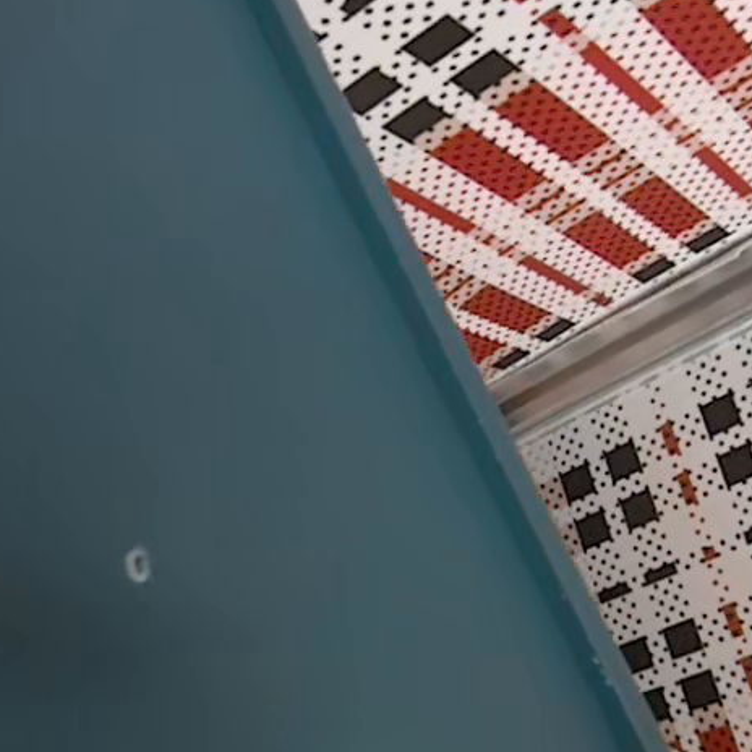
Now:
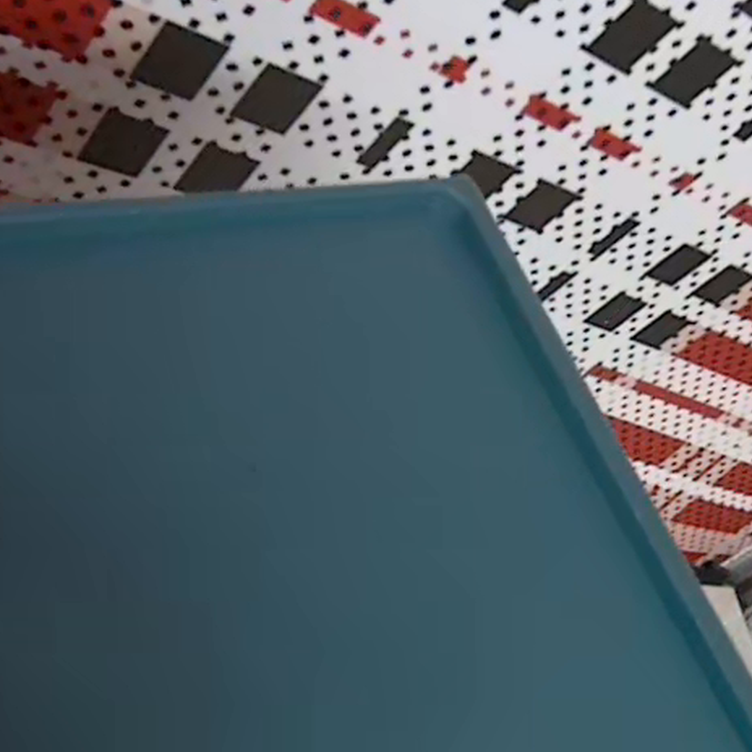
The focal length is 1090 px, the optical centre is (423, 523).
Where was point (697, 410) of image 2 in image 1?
[448, 221]
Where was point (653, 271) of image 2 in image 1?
[412, 45]
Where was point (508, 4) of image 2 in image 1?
out of view
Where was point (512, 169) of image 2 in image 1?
out of view
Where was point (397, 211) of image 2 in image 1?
out of view
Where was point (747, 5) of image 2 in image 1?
out of view
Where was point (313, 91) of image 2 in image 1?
out of view
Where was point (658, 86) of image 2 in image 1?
out of view
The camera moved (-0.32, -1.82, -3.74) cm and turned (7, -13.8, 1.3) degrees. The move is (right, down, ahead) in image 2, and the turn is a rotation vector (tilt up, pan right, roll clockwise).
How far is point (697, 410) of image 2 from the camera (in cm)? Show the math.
Match in image 1: (448, 221)
Lens distortion: small, but non-square pixels can throw off triangulation
Depth ≈ 54.6 cm
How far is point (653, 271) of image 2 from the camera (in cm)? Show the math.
Match in image 1: (412, 45)
Lens distortion: small, but non-square pixels can throw off triangulation
Depth ≈ 43.6 cm
